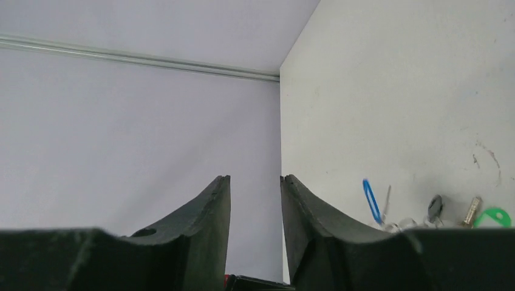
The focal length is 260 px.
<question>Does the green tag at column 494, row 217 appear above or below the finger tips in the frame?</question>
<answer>below</answer>
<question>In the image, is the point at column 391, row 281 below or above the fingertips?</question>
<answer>below</answer>
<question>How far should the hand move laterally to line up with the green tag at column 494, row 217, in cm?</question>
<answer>23 cm to the right</answer>
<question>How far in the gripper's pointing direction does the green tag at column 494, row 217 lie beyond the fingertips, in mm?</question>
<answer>17 mm</answer>
